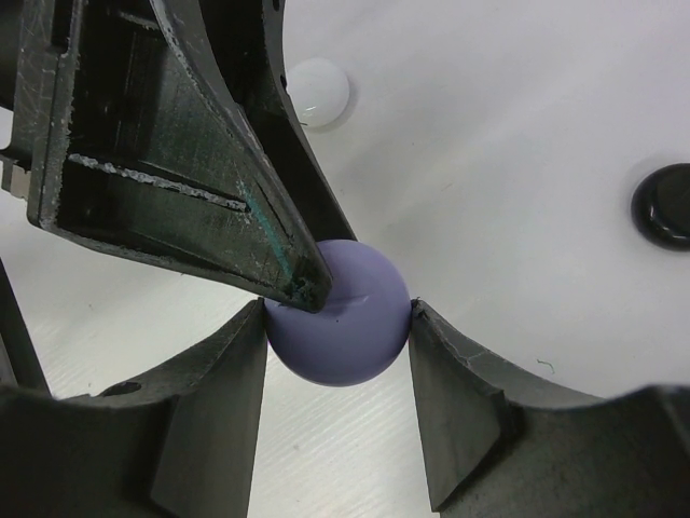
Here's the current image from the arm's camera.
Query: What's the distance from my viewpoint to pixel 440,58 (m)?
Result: 0.292
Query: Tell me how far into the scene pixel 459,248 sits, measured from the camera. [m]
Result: 0.264
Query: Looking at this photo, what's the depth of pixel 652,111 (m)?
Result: 0.252
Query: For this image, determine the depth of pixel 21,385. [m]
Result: 0.320
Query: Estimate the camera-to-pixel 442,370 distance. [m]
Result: 0.101
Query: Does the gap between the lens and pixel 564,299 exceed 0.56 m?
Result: No.
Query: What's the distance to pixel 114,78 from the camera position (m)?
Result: 0.111
